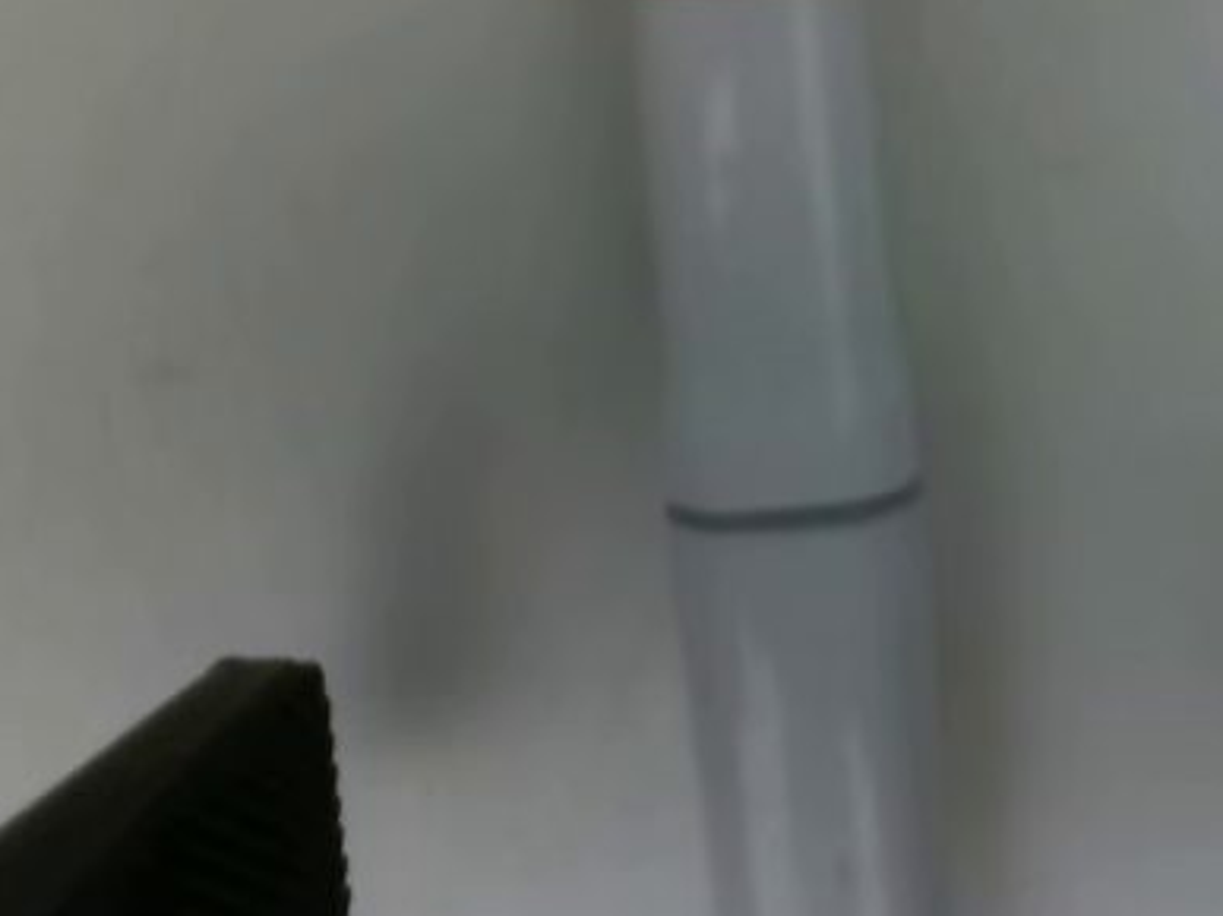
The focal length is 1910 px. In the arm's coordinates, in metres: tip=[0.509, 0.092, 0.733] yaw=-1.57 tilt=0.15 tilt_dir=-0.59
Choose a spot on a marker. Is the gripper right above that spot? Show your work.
Marker: at (788, 525)
Going straight down, the gripper lands at: (943, 675)
Gap right in the picture ~ -0.010 m
Gap up in the picture ~ 0.012 m
Picture right, in the arm's axes = (cos(yaw), sin(yaw)) = (cos(-1.57), sin(-1.57)) = (0.001, -1.000)
Picture up, in the arm's axes = (-sin(yaw), cos(yaw)) = (1.000, 0.001)
Move = gap right * picture right + gap up * picture up = -0.010 * (0.001, -1.000) + 0.012 * (1.000, 0.001) = (0.012, 0.010) m
Target = tip + move = (0.509, 0.092) + (0.012, 0.010) = (0.521, 0.102) m
Distance to move = sqrt(0.012**2 + 0.010**2) = 0.016 m
Lined up (within 0.02 m)? 0.016 < 0.02, so yes
